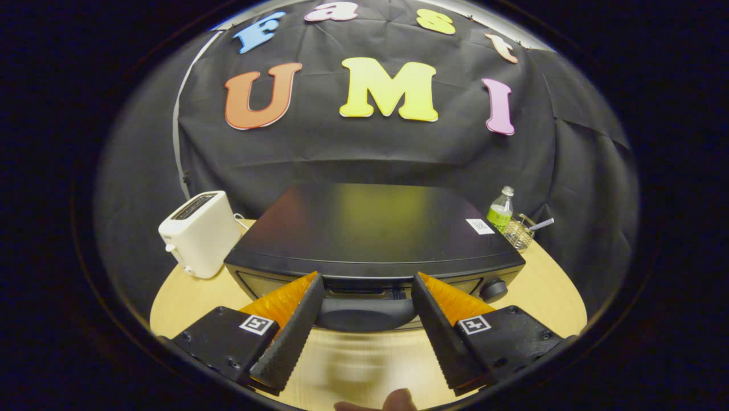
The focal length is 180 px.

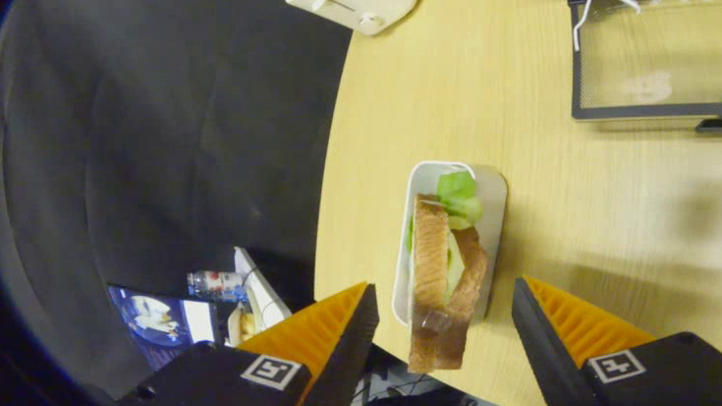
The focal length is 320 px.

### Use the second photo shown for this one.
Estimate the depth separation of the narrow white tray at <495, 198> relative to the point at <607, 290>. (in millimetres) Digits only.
71

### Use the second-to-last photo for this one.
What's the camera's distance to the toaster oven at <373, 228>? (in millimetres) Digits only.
203

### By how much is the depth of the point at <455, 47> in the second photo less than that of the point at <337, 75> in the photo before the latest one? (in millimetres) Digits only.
142

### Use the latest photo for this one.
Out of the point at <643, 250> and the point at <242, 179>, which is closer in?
point at <643, 250>

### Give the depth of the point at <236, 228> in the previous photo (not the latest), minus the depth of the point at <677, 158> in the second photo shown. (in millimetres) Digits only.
300

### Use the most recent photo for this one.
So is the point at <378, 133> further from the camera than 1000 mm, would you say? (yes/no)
no

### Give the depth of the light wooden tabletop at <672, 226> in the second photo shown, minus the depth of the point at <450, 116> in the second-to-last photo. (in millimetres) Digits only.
-407

